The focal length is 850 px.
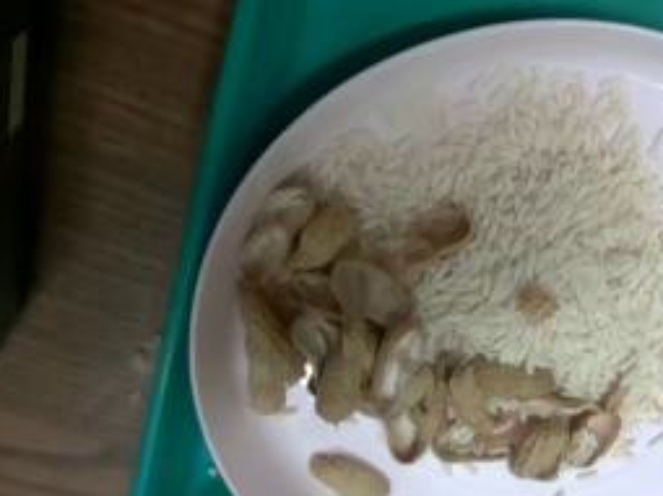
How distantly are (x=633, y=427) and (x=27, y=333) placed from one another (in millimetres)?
176

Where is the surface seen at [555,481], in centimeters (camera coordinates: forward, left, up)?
(24.8, -6.8, -7.2)

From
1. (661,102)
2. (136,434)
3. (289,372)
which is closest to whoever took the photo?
(661,102)

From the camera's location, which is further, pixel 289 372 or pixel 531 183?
pixel 289 372

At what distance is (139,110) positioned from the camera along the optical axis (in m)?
0.23

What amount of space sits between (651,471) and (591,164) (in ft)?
0.33

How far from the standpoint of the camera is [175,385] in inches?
9.82

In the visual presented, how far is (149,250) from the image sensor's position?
24.3cm

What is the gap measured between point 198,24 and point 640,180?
11.7cm

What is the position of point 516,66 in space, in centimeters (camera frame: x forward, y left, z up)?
(20.4, -4.5, 4.4)

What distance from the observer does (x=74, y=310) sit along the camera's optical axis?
0.25 m

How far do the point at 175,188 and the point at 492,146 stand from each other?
85mm

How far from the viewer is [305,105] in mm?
218

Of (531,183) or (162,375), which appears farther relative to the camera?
(162,375)

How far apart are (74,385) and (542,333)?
13.8 cm

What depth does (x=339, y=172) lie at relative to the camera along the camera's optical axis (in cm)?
21.7

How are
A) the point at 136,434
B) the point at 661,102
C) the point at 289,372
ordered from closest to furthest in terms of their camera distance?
1. the point at 661,102
2. the point at 289,372
3. the point at 136,434

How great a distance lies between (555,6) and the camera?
20.3 cm

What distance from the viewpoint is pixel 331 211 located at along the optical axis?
21.8 cm

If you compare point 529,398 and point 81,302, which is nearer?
point 529,398

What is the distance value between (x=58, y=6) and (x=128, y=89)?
0.96 inches

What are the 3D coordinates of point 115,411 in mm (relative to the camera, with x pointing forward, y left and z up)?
(263, 63, -49)

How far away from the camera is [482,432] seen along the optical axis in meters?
0.23
